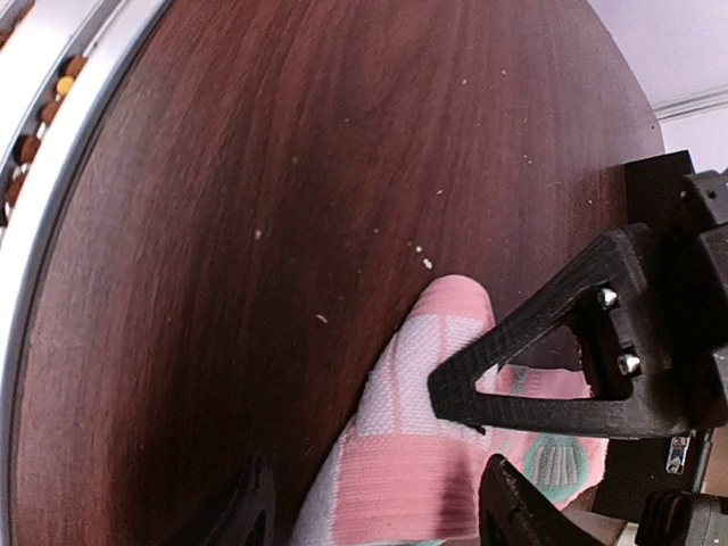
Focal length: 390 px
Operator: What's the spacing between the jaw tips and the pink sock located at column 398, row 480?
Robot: 9 mm
